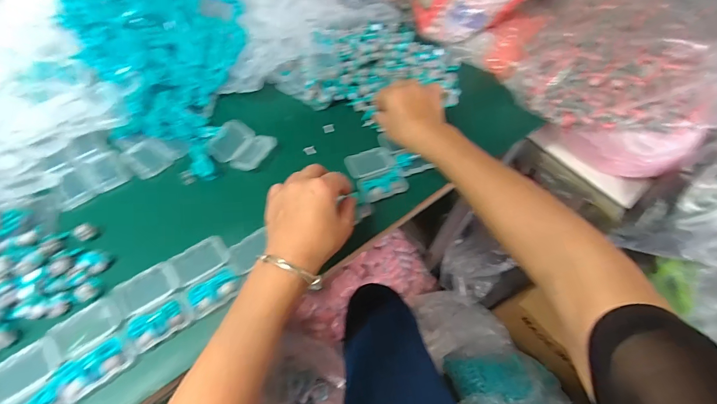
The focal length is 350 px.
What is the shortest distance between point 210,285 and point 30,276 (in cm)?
16.8

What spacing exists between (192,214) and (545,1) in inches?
30.55

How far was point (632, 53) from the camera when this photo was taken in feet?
1.678

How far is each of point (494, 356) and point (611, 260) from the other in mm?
840

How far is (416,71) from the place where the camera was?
533 mm

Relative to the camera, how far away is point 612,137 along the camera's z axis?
0.543m

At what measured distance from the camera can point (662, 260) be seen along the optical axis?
615 millimetres

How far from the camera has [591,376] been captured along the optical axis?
0.271 metres

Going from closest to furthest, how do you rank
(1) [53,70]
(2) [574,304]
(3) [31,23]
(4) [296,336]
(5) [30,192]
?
(2) [574,304]
(5) [30,192]
(1) [53,70]
(3) [31,23]
(4) [296,336]

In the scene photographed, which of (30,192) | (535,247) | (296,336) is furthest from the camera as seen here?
(296,336)

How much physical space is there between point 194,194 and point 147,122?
126 millimetres

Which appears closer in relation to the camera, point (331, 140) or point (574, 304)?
point (574, 304)

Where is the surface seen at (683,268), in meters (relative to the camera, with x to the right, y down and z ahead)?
(0.554, 0.114, 0.594)

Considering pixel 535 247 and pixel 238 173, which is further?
pixel 238 173

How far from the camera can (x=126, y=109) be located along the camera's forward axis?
45.7 centimetres

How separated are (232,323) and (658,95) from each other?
62.5 centimetres

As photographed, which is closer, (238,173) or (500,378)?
(238,173)

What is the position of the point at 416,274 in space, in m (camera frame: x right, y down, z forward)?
(0.182, 0.224, 1.088)

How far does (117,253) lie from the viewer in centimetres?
38.9

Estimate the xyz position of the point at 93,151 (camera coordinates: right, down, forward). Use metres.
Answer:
(-0.342, -0.065, 0.451)

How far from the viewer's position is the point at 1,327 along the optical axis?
32.5 cm

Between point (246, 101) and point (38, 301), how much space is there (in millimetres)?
331

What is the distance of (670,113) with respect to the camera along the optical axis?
0.497 metres
